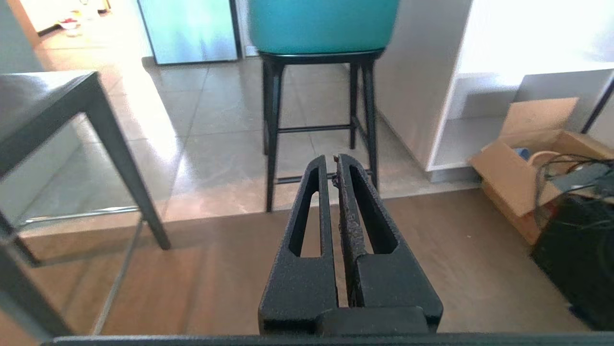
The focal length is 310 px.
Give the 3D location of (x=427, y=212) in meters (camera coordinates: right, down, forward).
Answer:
(0.421, 0.134, 1.096)

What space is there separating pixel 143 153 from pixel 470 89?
1.475m

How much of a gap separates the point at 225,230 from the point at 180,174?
0.399 metres

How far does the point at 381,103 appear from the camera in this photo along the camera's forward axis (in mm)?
1507

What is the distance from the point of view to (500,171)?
0.990 metres

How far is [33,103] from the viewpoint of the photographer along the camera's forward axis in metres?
0.489

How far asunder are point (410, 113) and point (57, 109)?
1.082 metres

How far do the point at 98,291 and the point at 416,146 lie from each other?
1.133 meters

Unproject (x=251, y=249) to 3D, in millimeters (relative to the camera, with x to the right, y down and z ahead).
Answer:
(-181, 236, 972)

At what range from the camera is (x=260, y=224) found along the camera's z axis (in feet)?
3.468

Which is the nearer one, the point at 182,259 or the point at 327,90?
the point at 182,259

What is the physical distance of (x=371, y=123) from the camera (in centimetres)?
97.6

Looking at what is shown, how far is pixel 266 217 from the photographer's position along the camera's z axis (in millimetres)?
1082

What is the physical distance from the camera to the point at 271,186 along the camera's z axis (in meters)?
1.044

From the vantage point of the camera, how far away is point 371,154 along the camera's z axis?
103.7 centimetres

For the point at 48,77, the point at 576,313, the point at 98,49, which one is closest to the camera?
the point at 48,77

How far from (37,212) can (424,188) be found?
1.428 meters

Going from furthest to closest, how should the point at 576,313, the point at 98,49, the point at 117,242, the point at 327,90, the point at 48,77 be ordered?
the point at 98,49
the point at 327,90
the point at 117,242
the point at 576,313
the point at 48,77

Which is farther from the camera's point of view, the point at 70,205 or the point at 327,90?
the point at 327,90

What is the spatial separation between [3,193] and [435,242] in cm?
144.9

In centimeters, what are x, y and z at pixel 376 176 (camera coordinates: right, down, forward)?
(23.6, 0.6, 108.1)

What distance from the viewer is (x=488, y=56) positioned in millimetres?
1028

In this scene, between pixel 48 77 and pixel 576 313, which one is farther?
pixel 576 313
